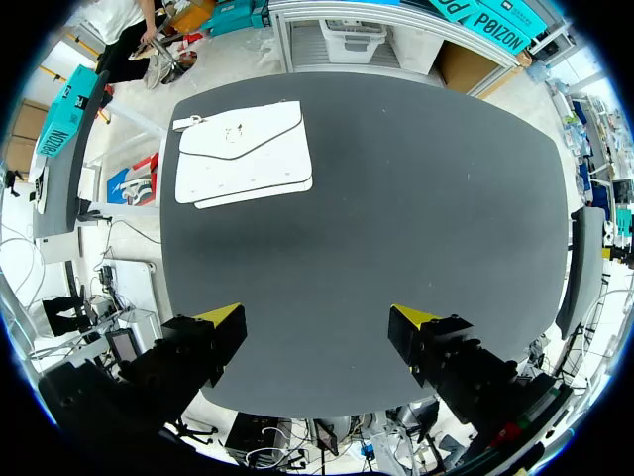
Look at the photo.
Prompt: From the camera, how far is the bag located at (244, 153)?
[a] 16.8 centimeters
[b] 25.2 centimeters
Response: [b]

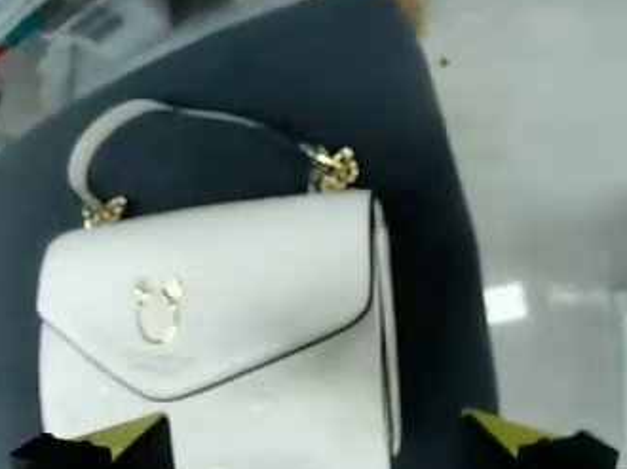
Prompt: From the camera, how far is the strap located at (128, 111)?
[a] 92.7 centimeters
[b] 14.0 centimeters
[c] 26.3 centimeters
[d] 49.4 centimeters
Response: [c]

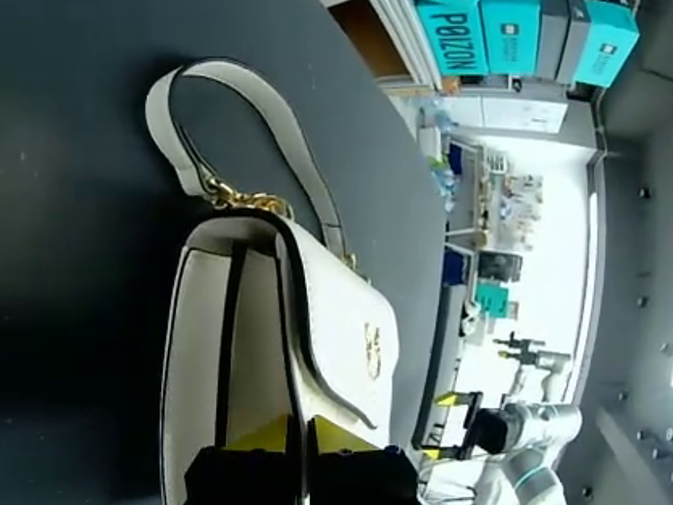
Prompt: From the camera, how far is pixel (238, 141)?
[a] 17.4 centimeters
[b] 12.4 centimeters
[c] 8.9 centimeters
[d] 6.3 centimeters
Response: [a]

